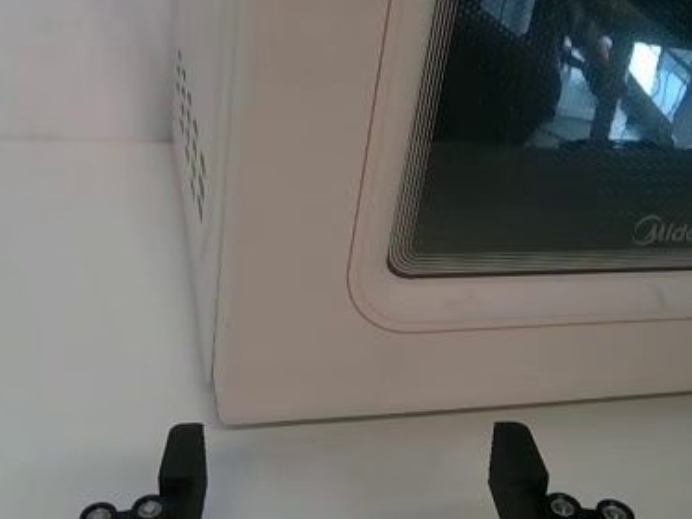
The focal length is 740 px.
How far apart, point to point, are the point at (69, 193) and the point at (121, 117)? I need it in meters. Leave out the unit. 0.094
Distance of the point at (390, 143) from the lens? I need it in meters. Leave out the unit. 0.226
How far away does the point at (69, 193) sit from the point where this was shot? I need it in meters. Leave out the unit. 0.439
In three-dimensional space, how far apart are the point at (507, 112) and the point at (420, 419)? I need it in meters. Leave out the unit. 0.129
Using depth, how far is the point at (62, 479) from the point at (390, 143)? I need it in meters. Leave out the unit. 0.162
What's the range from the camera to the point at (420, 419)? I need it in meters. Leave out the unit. 0.298
